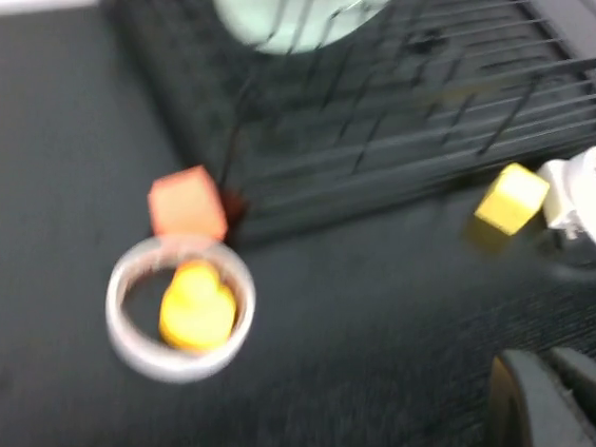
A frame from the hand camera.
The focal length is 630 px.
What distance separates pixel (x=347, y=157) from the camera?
20 inches.

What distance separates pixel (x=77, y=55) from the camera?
21 inches.

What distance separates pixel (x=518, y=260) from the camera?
21 inches.

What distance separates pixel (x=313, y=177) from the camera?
19 inches.

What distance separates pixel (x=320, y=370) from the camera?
17 inches.

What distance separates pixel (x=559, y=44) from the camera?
27 inches.

